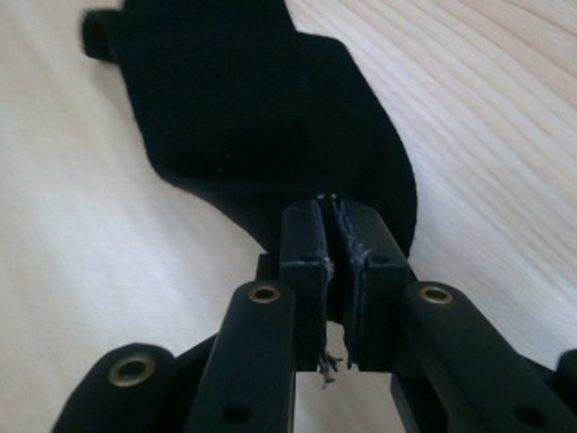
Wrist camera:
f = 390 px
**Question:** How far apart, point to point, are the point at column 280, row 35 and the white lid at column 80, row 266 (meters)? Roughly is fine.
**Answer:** I'd need a view that shows the white lid, and this one doesn't.

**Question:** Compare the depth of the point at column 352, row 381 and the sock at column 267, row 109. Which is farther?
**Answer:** That would be the sock at column 267, row 109.

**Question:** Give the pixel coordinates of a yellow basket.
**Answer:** This photo doesn't show any yellow basket.

